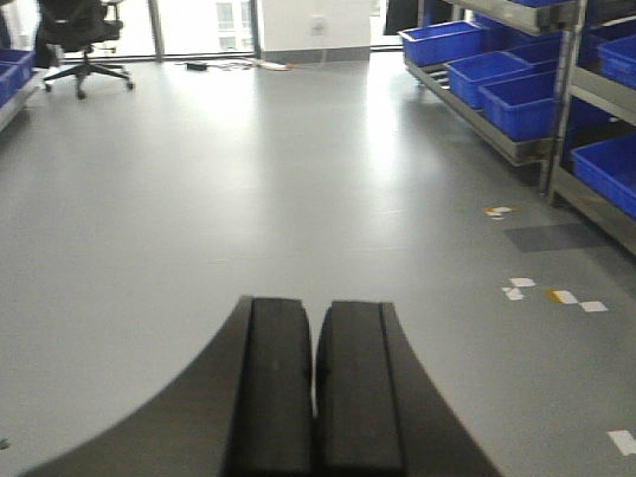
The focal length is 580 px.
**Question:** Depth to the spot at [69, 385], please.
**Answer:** 1.50 m.

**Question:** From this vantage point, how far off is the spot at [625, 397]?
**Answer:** 1.46 m.

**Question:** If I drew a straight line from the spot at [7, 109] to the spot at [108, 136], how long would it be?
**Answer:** 0.51 m.

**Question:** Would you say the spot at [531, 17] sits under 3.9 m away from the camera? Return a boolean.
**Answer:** True

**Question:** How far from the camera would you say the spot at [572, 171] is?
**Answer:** 2.30 m.

